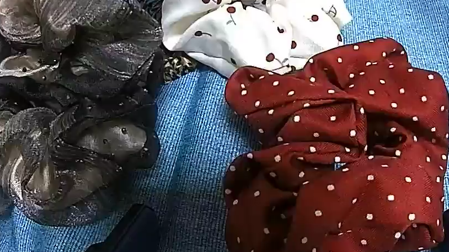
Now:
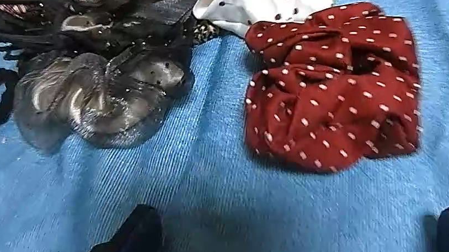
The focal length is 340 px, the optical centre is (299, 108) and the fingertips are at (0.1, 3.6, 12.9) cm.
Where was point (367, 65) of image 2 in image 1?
[387, 137]
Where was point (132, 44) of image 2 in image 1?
[79, 102]
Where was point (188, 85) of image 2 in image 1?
[152, 153]
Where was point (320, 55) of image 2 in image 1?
[325, 130]
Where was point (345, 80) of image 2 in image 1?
[359, 173]
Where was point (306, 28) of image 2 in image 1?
[307, 88]
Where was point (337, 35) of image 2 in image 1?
[350, 103]
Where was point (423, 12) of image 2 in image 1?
[448, 44]
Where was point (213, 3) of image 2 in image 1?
[188, 31]
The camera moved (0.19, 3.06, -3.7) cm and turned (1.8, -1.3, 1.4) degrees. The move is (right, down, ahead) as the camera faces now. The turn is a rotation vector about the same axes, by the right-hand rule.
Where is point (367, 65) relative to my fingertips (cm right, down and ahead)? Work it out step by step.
Match in image 1: (387, 137)
Lens distortion: small
Without the rotation = (387, 137) rotated by (-1.8, 1.3, -1.4) degrees = (396, 146)
Parallax in y = 146 − 65 = 81 px
Pixels from centre = 146 − 108 = 38 px
Depth = (focal length × move down − pixels from centre × move ahead) ÷ parallax = (340 × 3.06 − 38 × (-3.7)) ÷ 81 = (1040.4 − (-140.6)) ÷ 81 = 1181 ÷ 81 = 14.6 cm
Right of the camera = (x − centre x) × depth ÷ focal length = (367 − 299) × 14.6 ÷ 340 = 2.9 cm
Down from the camera = (y − centre y) × depth ÷ focal length = (65 − 108) × 14.6 ÷ 340 = -1.8 cm
Offset = (right, down, depth) − fingertips = (2.9, -1.8, 14.6) − (0.1, 3.6, 12.9) = (2.8, -5.4, 1.7) cm
If I closed now, would that point be between the fingertips? no
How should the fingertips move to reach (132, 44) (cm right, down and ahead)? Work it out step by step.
Match in image 1: (79, 102)
Lens distortion: too large to triangulate
Depth by eye ≈ 13.5 cm
Right of the camera ≈ -7.3 cm
Down from the camera ≈ -2.8 cm
Offset = (right, down, depth) − fingertips = (-7.3, -2.8, 13.5) − (0.1, 3.6, 12.9) = (-7.4, -6.4, 0.6) cm
If I closed now, would that point be between the fingertips? no
